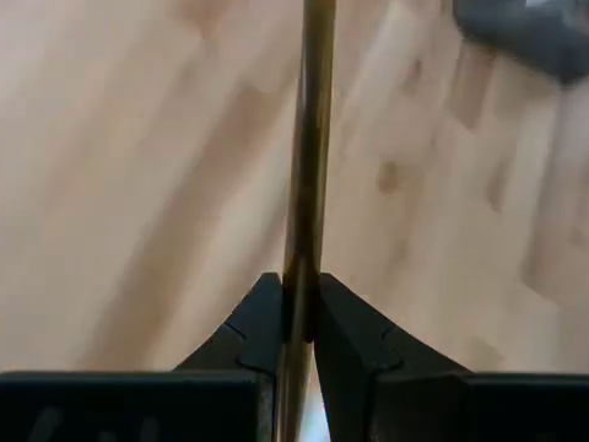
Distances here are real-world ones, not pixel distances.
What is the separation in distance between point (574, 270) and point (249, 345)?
0.44m

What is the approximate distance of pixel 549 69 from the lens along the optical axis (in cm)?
46.1

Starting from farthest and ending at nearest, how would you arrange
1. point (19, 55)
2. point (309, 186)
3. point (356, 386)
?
point (19, 55) > point (309, 186) > point (356, 386)

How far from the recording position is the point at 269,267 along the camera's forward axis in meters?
0.29

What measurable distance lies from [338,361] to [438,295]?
284mm

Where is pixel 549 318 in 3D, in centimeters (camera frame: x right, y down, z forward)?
(22.9, 8.8, 37.5)

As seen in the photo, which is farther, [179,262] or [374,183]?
[374,183]

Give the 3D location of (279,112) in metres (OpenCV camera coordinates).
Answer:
(-0.013, -0.090, 0.333)

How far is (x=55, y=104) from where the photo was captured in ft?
0.88

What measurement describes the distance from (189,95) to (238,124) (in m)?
0.04

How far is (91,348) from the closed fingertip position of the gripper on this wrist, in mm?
189

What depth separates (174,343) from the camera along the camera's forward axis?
255 mm

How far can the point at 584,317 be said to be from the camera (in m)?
0.39

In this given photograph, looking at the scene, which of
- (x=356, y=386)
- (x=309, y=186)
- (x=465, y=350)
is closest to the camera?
(x=356, y=386)

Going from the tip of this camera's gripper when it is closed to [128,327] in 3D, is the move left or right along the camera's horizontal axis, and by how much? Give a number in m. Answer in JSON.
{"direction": "left", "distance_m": 0.109}

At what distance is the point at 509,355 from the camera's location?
348 mm

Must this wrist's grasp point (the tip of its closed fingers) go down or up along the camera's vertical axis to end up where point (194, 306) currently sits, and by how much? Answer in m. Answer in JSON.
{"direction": "down", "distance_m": 0.038}

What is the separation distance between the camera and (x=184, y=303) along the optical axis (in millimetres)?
264

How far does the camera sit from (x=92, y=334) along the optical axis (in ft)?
0.78

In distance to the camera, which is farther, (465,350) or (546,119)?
(546,119)

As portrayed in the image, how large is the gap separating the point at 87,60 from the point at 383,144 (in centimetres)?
25.1

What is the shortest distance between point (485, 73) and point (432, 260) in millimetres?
228

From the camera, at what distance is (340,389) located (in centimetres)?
7.9

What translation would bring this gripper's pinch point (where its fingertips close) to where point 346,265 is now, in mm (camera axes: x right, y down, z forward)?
(39, 15, 206)

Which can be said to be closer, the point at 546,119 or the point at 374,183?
the point at 374,183

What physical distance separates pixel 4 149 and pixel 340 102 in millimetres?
264

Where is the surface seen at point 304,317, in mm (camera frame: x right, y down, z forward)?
(2, 23, 96)
